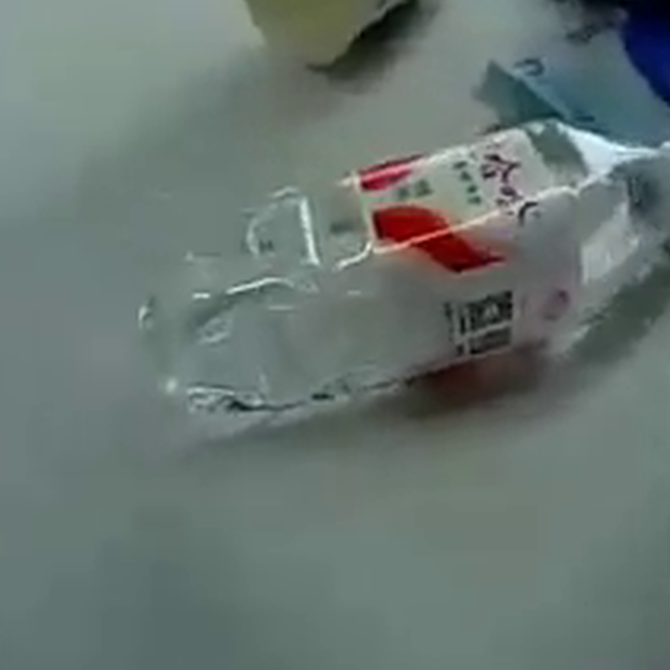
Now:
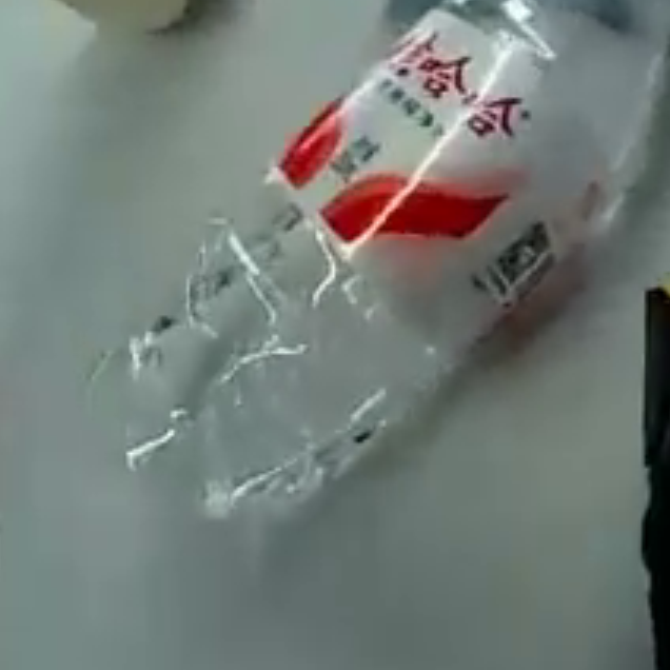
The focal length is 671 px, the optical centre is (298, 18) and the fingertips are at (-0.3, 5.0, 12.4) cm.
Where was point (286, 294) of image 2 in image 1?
[319, 255]
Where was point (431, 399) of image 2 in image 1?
[371, 402]
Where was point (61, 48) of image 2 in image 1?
[229, 42]
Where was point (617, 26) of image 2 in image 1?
[638, 205]
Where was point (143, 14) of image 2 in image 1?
[307, 47]
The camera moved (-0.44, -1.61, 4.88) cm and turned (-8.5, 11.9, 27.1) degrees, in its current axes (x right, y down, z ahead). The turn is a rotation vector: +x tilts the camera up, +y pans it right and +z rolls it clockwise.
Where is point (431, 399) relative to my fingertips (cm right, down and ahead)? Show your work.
Same point in image 1: (371, 402)
Lens distortion: large, but it mostly cancels out here
With the camera's turn undone = (371, 402) rotated by (8.5, -11.9, -27.1) degrees = (367, 239)
Shift in y = 239 - 399 = -160 px
Pixels from centre = 239 - 18 = 221 px
Depth = (focal length * move down - pixels from centre * move ahead) / shift = (671 * (-1.61) - 221 * 4.88) / (-160) = (-1080.31 - 1078.48) / (-160) = -2158.79 / (-160) = 13.5 cm
Right of the camera: about 3.1 cm
Down from the camera: about 8.8 cm
From the fingertips = (right, down, depth) - fingertips = (3.1, 8.8, 13.5) - (-0.3, 5.0, 12.4) = (3.4, 3.8, 1.1) cm
Between the fingers? no
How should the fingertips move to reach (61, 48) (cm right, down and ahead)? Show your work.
Same point in image 1: (229, 42)
Lens distortion: small
With the camera's turn undone = (229, 42) rotated by (8.5, -11.9, -27.1) degrees = (84, 8)
Shift in y = 8 - 48 = -40 px
Pixels from centre = 8 - 18 = -10 px
Depth = (focal length * move down - pixels from centre * move ahead) / shift = (671 * (-1.61) - (-10) * 4.88) / (-40) = (-1080.31 - (-48.8)) / (-40) = -1031.51 / (-40) = 25.8 cm
Right of the camera: about -9.5 cm
Down from the camera: about 1.2 cm
From the fingertips = (right, down, depth) - fingertips = (-9.5, 1.2, 25.8) - (-0.3, 5.0, 12.4) = (-9.2, -3.8, 13.4) cm
Between the fingers? no
